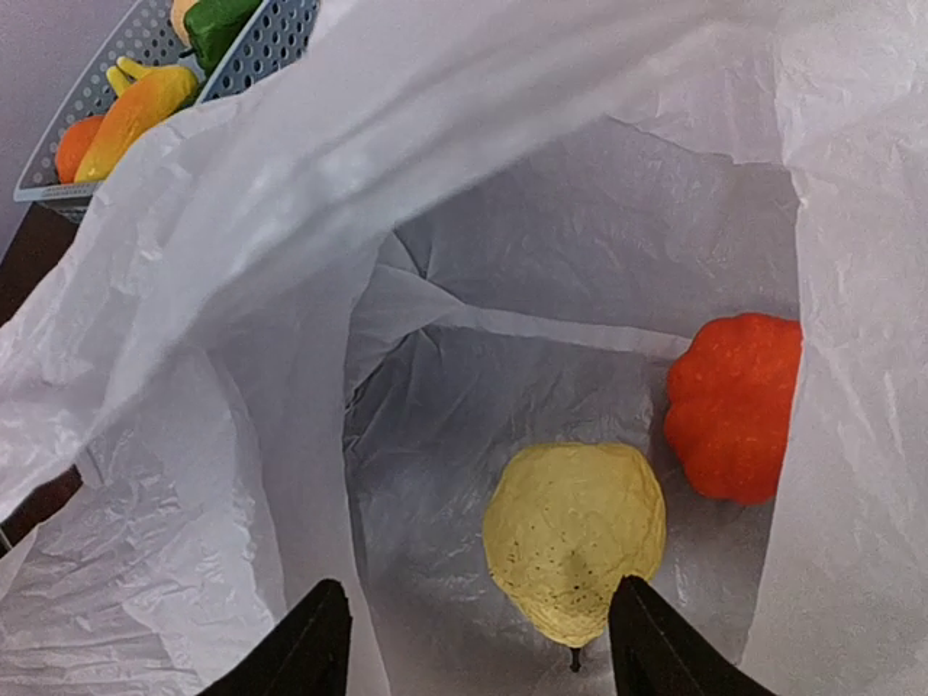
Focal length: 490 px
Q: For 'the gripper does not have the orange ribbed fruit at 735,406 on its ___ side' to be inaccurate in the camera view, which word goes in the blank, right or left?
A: right
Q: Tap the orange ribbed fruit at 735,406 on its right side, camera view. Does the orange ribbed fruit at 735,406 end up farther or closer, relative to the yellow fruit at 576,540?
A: closer
